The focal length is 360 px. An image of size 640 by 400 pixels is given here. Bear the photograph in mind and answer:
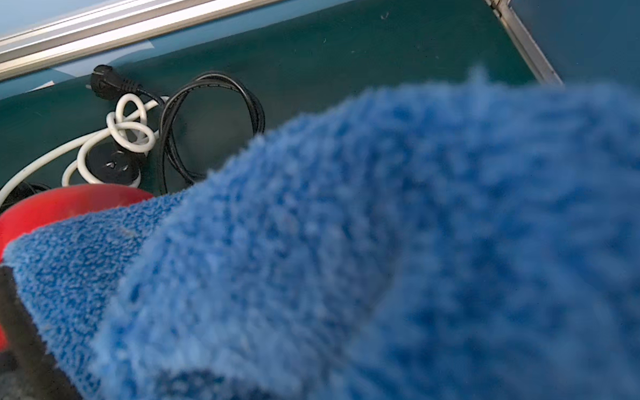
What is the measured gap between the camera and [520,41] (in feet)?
1.469

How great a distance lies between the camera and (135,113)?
36.3 cm

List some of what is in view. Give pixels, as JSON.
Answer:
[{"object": "blue cloth", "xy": [430, 286]}, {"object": "red machine", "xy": [45, 219]}]

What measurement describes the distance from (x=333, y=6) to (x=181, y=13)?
180 millimetres

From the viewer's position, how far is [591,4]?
15.50 inches

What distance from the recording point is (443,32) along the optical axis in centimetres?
42.9

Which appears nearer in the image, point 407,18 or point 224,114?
point 224,114

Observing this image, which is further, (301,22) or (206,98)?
(301,22)

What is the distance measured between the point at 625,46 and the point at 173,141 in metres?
0.403

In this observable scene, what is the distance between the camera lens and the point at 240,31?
1.402 ft

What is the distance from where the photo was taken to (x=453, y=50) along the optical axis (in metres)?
0.418

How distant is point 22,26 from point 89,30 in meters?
0.080

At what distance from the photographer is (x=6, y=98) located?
395 millimetres

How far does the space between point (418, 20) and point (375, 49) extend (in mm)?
59

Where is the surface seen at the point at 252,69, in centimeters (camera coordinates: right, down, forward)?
(-7.9, -13.8, 40.6)

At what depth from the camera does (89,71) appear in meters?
0.404

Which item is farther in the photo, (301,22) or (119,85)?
(301,22)

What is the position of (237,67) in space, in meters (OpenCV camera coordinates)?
(-0.098, -0.142, 0.407)
